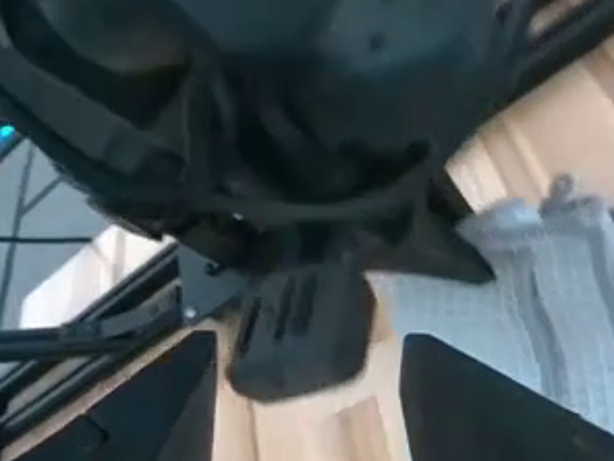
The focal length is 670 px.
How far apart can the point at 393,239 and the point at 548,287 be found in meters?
0.12

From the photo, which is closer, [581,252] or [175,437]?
[175,437]

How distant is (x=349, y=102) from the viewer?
200 mm

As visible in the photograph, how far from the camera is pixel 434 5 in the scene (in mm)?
193

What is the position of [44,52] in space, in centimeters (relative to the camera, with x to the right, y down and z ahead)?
(-7.7, -5.2, 19.4)

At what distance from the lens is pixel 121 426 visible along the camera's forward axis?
0.230ft

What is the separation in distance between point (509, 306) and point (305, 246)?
0.471 ft

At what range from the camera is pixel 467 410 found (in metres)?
0.09

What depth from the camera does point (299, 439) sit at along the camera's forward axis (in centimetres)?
41.2

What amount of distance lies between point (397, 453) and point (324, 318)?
0.19m

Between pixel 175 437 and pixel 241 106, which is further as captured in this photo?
pixel 241 106

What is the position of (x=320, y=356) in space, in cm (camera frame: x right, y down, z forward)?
(0.3, 3.6, 19.6)

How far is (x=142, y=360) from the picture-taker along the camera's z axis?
1.825 ft

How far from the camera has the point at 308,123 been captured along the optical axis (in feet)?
0.68

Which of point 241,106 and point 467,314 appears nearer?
point 241,106

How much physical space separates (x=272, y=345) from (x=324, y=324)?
0.062 feet

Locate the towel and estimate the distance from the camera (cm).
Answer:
[596,314], 30.7 cm

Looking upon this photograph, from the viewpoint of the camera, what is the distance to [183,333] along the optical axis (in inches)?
20.98
